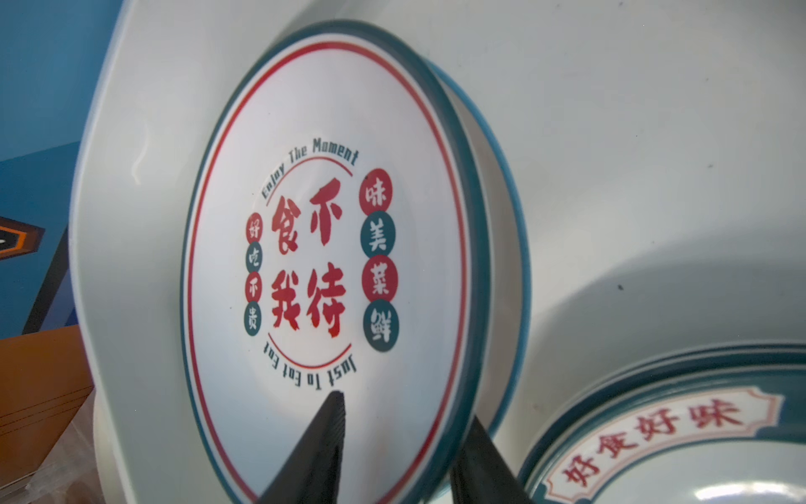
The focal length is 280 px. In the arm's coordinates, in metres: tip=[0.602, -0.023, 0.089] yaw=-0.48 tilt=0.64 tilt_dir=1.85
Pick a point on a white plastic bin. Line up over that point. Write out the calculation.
White plastic bin: pixel (611, 130)
Going straight down, the gripper lands at: (394, 400)
Offset right in the picture ≈ 0.071 m
Offset up in the picture ≈ 0.093 m
Picture right, in the arm's axes = (cos(yaw), sin(yaw)) = (cos(-0.48), sin(-0.48)) = (0.887, -0.462)
Picture up, in the arm's axes = (-sin(yaw), cos(yaw)) = (0.462, 0.887)
Move = offset right · picture right + offset up · picture up = 0.071 · (0.887, -0.462) + 0.093 · (0.462, 0.887) = (0.106, 0.050) m
New position = tip + move = (0.602, -0.023) + (0.106, 0.050) = (0.708, 0.027) m
Distance to move = √(0.106² + 0.050²) = 0.117 m
Lined up already (within 0.02 m)? 0.117 ≥ 0.02, so no
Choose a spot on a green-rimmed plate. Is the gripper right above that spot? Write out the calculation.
Green-rimmed plate: pixel (676, 436)
Going straight down, the gripper lands at: (394, 400)
Offset right in the picture ≈ 0.087 m
Offset up in the picture ≈ -0.012 m
Picture right, in the arm's axes = (cos(yaw), sin(yaw)) = (cos(-0.48), sin(-0.48)) = (0.887, -0.462)
Picture up, in the arm's axes = (-sin(yaw), cos(yaw)) = (0.462, 0.887)
Move = offset right · picture right + offset up · picture up = 0.087 · (0.887, -0.462) + (-0.012) · (0.462, 0.887) = (0.072, -0.051) m
New position = tip + move = (0.602, -0.023) + (0.072, -0.051) = (0.674, -0.074) m
Distance to move = √(0.072² + (-0.051)²) = 0.088 m
Lined up (within 0.02 m)? 0.088 ≥ 0.02, so no
